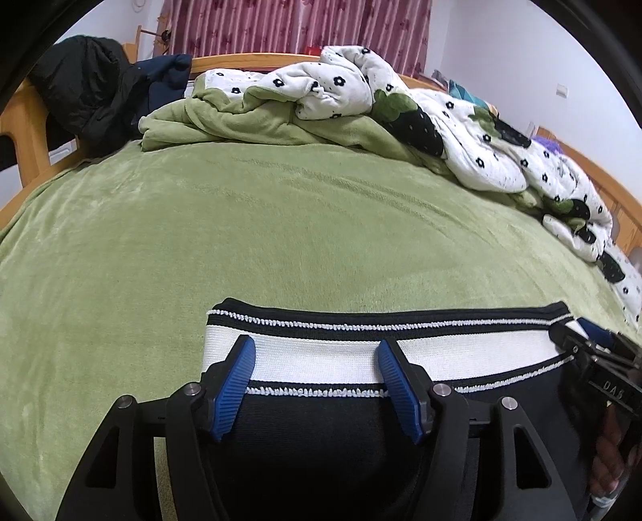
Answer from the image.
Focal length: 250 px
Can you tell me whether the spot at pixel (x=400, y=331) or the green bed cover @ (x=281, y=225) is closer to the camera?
The spot at pixel (x=400, y=331)
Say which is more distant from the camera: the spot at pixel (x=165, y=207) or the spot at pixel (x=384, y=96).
The spot at pixel (x=384, y=96)
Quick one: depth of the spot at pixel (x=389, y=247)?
24.8 cm
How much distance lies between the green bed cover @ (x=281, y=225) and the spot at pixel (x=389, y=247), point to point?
11.5 cm
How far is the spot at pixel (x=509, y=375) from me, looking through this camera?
11.1 cm
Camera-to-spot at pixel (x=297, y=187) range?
32.1 cm
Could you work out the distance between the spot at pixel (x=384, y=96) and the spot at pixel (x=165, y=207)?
51.2 cm
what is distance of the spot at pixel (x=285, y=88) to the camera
39.7 cm
